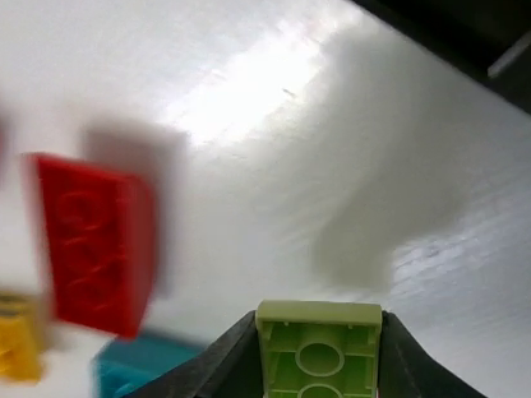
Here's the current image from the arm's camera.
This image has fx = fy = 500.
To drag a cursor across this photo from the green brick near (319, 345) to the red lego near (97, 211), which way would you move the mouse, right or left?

Left

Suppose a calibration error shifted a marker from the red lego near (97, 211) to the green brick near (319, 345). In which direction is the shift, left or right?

Right

